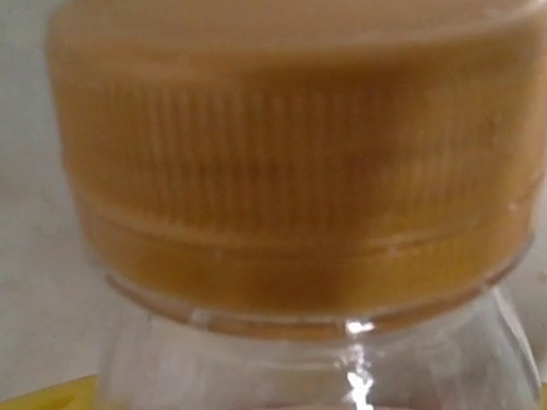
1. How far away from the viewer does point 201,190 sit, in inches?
2.5 inches
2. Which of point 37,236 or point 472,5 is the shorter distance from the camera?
point 472,5
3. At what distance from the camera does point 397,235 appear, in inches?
2.6 inches
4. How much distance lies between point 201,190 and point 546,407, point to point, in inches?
2.2 inches
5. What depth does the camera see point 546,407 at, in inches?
3.1 inches
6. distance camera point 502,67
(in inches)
2.4 inches
